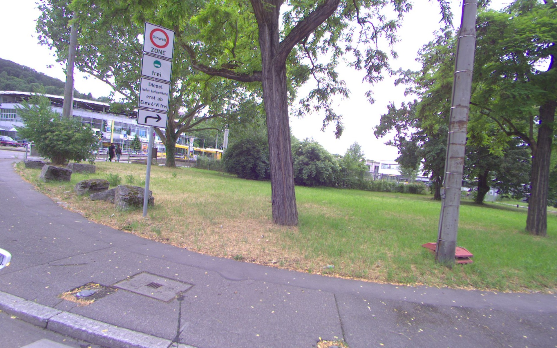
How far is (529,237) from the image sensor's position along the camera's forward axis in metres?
8.51

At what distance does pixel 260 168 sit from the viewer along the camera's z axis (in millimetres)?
25726

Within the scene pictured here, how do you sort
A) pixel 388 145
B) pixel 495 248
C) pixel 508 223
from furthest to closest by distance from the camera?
pixel 388 145 → pixel 508 223 → pixel 495 248

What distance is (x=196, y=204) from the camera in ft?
27.0

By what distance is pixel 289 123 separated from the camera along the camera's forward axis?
6.52m

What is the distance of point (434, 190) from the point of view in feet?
107

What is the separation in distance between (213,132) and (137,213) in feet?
85.7

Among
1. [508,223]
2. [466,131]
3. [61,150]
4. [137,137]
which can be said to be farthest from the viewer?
[137,137]

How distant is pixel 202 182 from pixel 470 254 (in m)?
12.9

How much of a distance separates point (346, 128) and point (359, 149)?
6251 centimetres

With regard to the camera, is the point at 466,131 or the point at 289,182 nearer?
the point at 466,131

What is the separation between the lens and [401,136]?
26.3 m

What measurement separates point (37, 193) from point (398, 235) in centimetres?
954

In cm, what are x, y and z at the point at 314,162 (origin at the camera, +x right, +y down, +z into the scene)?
(281, -150, 2344)

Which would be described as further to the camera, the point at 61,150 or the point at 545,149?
the point at 61,150

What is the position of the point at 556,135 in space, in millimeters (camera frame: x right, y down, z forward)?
(8670, -1395, 8981)

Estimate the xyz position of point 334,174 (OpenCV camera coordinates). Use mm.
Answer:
(5286, -689, 27380)

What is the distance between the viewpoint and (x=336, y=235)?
640 cm

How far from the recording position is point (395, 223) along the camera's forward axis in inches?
334

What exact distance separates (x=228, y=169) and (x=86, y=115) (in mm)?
67243

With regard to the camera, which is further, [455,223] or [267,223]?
[267,223]

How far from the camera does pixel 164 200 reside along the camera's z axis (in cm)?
874

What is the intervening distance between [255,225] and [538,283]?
5.15 m
